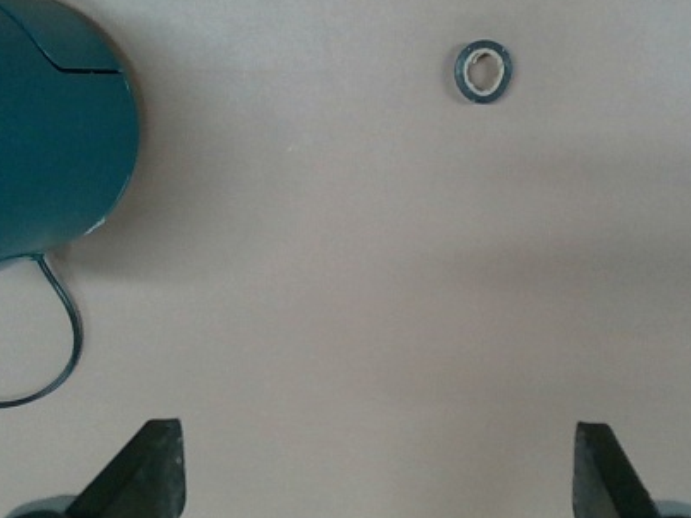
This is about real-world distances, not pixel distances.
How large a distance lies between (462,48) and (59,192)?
13.77 inches

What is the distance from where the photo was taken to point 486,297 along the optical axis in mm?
630

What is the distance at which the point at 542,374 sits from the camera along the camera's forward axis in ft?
2.107

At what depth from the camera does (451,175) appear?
1.989ft

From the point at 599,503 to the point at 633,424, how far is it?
22.91 inches

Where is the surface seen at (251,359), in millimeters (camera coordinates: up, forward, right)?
(-96, 667, -89)

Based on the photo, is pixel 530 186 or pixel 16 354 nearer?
pixel 530 186

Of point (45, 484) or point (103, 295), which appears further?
point (45, 484)

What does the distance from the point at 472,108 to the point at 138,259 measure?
34.4 cm

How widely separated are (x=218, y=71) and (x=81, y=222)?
175mm

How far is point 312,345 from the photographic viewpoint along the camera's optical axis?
2.156ft

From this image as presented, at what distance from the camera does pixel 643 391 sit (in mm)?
636

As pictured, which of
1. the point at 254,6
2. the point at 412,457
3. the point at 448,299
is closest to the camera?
the point at 254,6

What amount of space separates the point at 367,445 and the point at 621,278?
298 millimetres

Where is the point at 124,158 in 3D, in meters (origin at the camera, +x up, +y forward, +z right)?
(0.088, 0.597, -0.191)

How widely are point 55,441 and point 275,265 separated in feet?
0.946

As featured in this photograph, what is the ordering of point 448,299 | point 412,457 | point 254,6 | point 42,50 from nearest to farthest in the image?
point 42,50 < point 254,6 < point 448,299 < point 412,457

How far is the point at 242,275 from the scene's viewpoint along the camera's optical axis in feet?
2.124

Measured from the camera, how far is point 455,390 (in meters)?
0.654

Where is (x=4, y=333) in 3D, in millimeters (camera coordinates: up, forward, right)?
(-70, 683, -326)

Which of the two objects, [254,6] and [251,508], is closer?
[254,6]

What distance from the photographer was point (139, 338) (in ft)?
2.204

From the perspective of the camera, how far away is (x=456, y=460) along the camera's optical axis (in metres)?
0.672
